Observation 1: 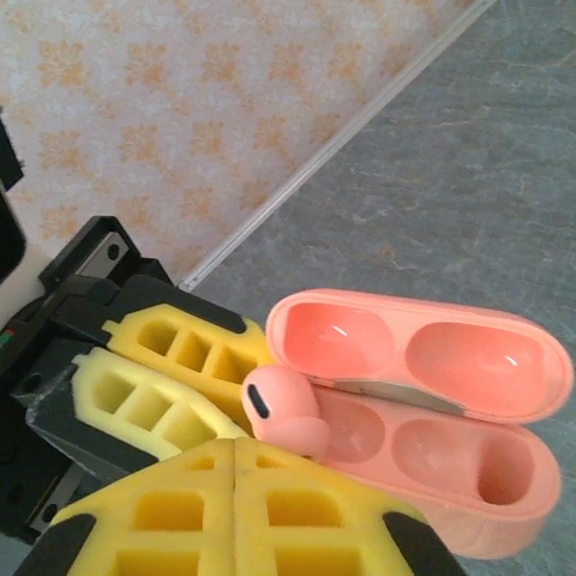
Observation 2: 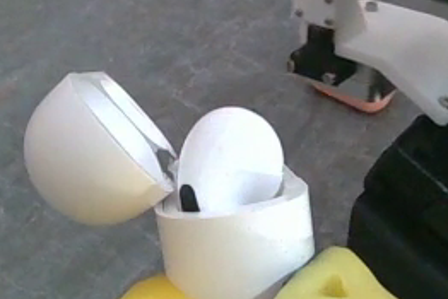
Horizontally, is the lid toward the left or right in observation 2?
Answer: left
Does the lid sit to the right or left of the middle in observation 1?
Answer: right
